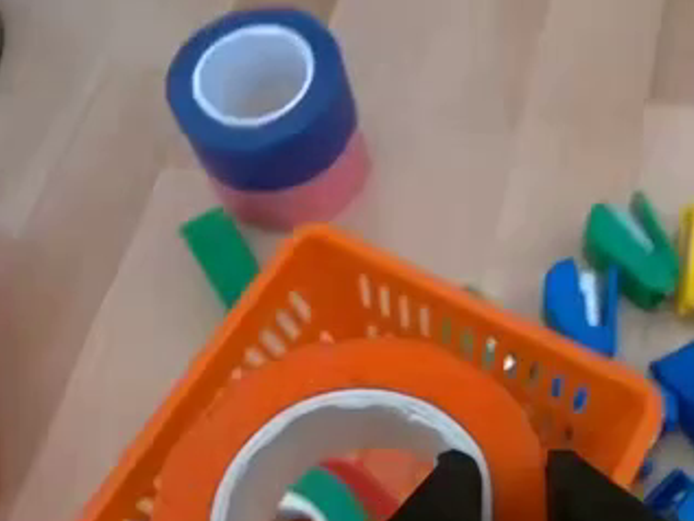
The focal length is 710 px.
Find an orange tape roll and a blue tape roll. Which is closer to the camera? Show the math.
Orange tape roll: at (373, 392), depth ≈ 10.9 cm
Blue tape roll: at (261, 99), depth ≈ 23.6 cm
Depths: 10.9 < 23.6
Closer to the camera: orange tape roll
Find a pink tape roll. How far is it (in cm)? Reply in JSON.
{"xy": [309, 202], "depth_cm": 25.5}
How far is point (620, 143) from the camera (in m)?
0.269
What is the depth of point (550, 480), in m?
0.094
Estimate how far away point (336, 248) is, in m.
0.201
